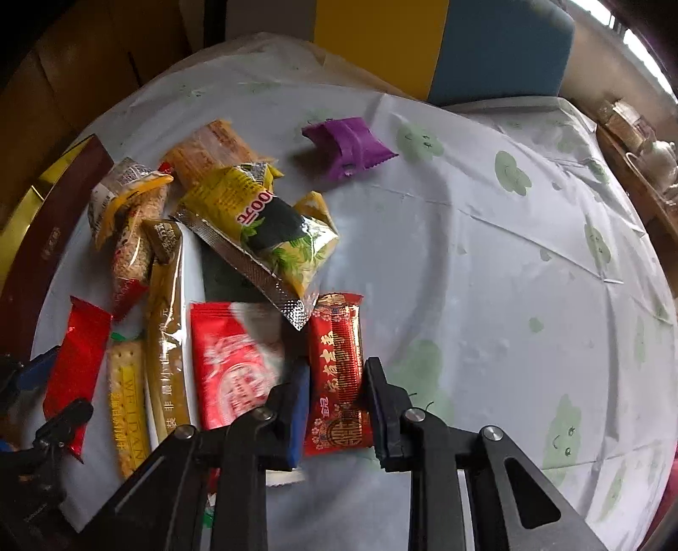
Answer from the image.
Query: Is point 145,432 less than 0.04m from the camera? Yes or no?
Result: No
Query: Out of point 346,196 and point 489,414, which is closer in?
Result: Point 489,414
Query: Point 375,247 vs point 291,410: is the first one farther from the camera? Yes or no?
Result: Yes
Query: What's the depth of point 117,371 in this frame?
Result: About 0.098m
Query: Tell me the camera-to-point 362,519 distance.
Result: About 0.092m
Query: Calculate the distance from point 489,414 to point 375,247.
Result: About 0.118m
